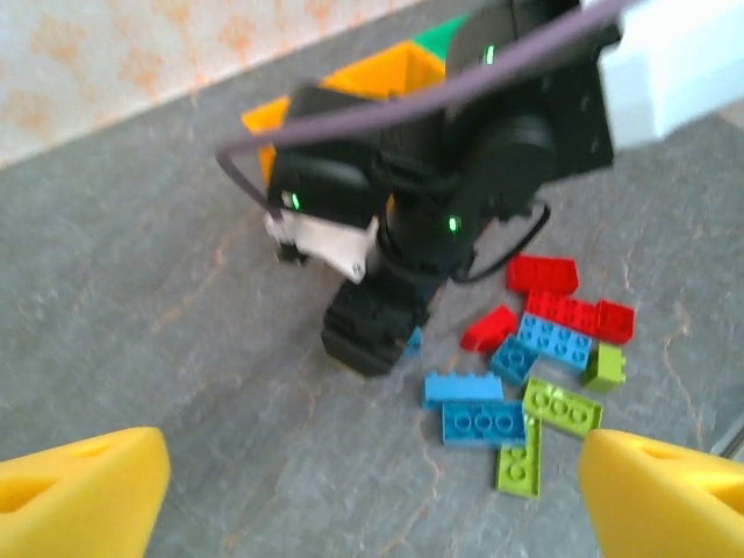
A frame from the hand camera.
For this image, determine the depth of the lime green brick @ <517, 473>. 14.2 inches
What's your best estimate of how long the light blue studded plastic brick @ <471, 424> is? 2.5 inches
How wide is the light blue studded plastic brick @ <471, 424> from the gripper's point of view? 1.4 inches
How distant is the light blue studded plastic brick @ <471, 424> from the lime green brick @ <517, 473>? 2.0 inches
